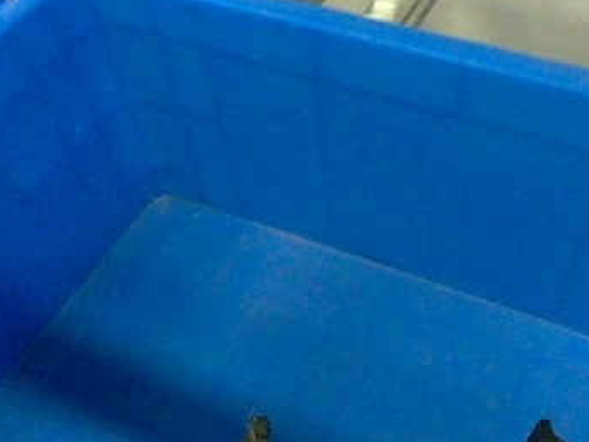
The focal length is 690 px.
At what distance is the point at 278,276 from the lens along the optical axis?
0.413m

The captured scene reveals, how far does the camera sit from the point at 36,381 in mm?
387

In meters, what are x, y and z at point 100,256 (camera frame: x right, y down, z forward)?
(-0.120, 0.023, 0.433)

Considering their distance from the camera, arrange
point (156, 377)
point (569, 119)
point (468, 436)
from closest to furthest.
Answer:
point (569, 119) → point (468, 436) → point (156, 377)

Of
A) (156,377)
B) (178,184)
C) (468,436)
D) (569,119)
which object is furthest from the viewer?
(178,184)

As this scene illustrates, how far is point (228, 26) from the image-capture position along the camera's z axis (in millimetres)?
330

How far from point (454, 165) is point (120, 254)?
0.223 m

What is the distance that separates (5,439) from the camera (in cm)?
36.4

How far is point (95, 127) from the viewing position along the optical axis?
1.301ft

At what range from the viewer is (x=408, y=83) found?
0.300 m

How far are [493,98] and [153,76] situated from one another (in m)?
0.187

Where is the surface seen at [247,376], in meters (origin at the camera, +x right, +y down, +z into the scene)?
(-0.026, 0.087, 0.376)

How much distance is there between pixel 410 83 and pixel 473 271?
122mm

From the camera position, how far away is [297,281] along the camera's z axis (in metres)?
0.409

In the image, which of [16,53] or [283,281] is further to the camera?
[283,281]

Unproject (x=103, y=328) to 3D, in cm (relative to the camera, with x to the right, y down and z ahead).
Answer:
(-11.2, 6.4, 40.7)

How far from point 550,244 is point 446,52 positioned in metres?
0.109

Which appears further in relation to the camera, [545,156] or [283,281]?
[283,281]

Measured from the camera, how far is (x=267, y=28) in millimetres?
319

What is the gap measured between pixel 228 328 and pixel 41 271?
0.358 feet

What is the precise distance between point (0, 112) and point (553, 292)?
0.288 meters

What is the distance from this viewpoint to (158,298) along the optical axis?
0.415m

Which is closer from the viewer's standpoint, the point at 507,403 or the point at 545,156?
the point at 545,156
